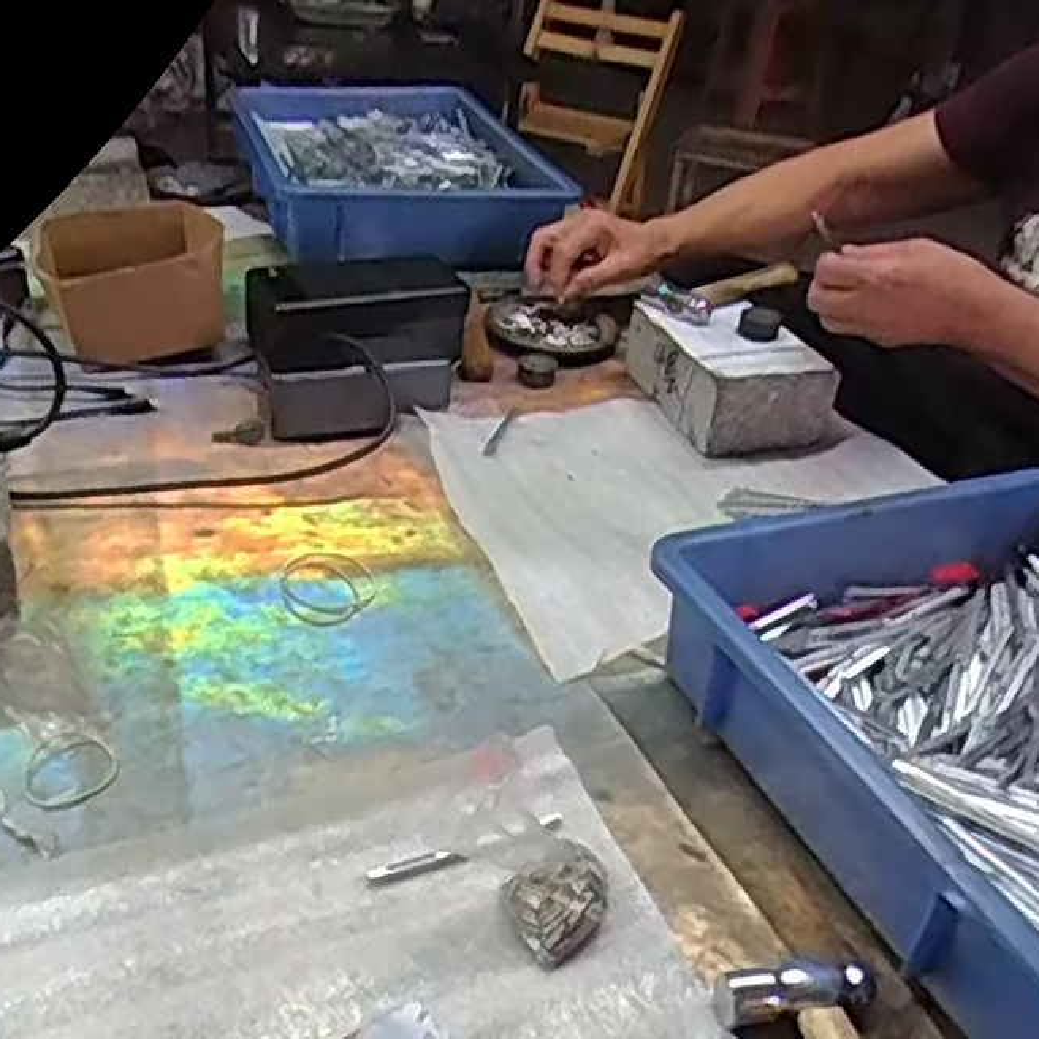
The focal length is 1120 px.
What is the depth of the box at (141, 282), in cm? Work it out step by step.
Endpoints: (35, 270), (222, 270)
Physical size ≈ 14.4 cm
Size in the image = 222 − 35 = 187 px
Distance = focal length × physical size / size in the image = 1120 × 14.4 / 187 = 86.2 cm
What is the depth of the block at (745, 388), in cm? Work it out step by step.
Endpoints: (628, 374), (840, 374)
Physical size ≈ 16.3 cm
Size in the image = 840 − 628 = 212 px
Distance = focal length × physical size / size in the image = 1120 × 16.3 / 212 = 86.1 cm
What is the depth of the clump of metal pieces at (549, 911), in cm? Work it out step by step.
Endpoints: (518, 937), (602, 862)
Physical size ≈ 4.6 cm
Size in the image = √((602 − 518)² + (937 − 862)²) = 113 px
Distance = focal length × physical size / size in the image = 1120 × 4.6 / 113 = 45.6 cm
